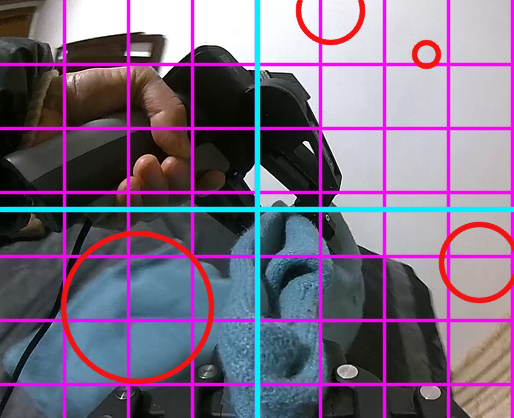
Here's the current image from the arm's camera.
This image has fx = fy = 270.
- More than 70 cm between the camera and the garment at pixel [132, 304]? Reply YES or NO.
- NO
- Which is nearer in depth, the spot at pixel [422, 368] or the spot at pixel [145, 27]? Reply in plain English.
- The spot at pixel [422, 368] is in front.
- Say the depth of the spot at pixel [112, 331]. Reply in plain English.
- Its depth is about 24.5 cm.
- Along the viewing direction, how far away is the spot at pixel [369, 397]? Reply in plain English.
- About 6.0 cm.
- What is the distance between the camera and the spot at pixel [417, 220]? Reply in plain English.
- Around 87.1 cm.
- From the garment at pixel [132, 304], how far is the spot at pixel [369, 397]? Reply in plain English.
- Around 29.1 cm, point to point.
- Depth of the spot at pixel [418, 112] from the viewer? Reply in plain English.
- It's 77.3 cm away.
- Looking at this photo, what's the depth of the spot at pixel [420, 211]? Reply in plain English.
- I'd say 85.7 cm.
